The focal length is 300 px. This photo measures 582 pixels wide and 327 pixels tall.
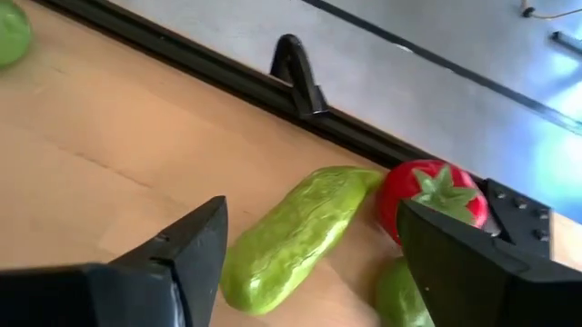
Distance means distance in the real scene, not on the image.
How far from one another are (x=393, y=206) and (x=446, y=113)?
1.650 meters

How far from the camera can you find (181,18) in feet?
4.423

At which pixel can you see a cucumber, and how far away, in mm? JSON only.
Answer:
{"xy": [296, 233], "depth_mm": 187}

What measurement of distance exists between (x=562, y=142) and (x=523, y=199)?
6.464 feet

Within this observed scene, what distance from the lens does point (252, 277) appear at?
173mm

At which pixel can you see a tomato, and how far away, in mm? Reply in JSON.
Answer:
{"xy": [432, 196], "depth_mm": 197}

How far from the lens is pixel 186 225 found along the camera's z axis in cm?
7.5

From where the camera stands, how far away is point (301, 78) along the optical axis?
0.797 ft

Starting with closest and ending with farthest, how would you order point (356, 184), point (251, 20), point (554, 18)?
point (356, 184) → point (251, 20) → point (554, 18)

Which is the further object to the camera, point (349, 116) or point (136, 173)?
point (349, 116)

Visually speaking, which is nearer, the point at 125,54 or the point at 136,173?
the point at 136,173

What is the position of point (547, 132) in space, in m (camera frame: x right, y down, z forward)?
(1.479, -0.176, 1.680)

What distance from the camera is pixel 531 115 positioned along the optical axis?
1.702 meters

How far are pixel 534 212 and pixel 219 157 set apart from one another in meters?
0.274

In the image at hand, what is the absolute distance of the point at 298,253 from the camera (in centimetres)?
18.4

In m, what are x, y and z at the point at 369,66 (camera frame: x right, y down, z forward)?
(0.410, -0.497, 1.523)

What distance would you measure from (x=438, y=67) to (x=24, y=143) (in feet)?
6.113

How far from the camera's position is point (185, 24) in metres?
1.339

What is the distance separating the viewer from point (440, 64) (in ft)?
5.572
